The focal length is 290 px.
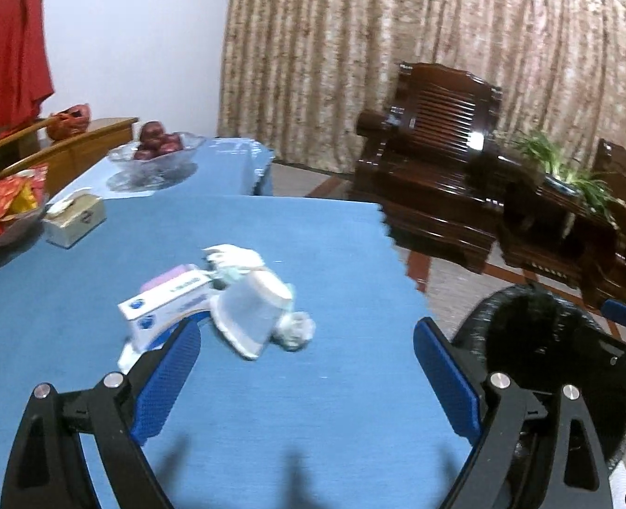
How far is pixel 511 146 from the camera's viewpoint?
1.49m

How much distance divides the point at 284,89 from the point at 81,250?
7.053 feet

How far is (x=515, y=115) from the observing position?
4.675 feet

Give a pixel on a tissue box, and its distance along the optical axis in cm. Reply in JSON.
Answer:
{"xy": [74, 218], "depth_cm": 39.0}

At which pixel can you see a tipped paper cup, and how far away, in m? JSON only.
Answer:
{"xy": [254, 313], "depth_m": 0.275}

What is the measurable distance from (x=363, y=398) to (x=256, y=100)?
2.49 metres

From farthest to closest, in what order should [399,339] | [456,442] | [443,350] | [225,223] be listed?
[225,223] > [399,339] > [456,442] > [443,350]

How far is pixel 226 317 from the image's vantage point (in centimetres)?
28.8

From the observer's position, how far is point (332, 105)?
2031 millimetres

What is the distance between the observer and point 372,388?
0.27 m

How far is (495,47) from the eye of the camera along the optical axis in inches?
50.49

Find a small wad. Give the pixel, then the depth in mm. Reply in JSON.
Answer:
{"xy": [298, 332], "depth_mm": 292}

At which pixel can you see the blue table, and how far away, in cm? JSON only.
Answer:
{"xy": [72, 323], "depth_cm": 27.2}

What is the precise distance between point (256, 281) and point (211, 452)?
170 millimetres

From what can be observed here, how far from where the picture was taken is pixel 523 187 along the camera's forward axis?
1342mm

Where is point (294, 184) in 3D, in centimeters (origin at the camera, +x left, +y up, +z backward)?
(13.0, 49.8, -202.3)

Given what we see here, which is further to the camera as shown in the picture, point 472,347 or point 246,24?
point 246,24

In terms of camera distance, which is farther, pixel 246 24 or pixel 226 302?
pixel 246 24

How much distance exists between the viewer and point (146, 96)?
1562 millimetres

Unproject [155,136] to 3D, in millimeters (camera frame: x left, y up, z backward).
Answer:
(390, 290, -594)

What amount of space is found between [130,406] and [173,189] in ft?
2.15
